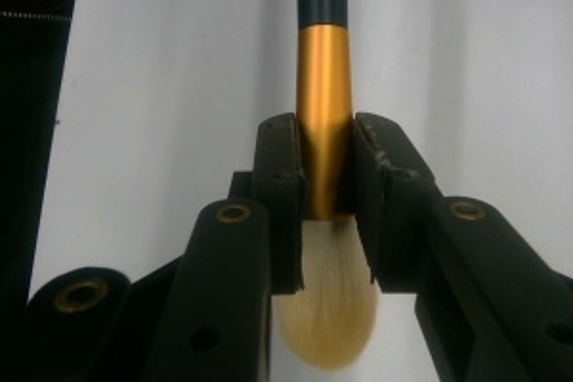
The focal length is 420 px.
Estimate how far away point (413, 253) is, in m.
0.077
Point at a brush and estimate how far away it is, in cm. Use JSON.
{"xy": [325, 314], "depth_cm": 8.3}
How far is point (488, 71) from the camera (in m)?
0.182
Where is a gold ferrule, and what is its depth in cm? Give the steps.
Pixel: (321, 81)
Opposite edges: (323, 25), (323, 218)
Span in pixels = 218 - 25 = 193 px
Actual span ≈ 4.1 cm
Distance from the camera = focal length × actual span / span in pixels = 420 × 4.1 / 193 = 8.9 cm
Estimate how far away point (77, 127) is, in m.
0.197
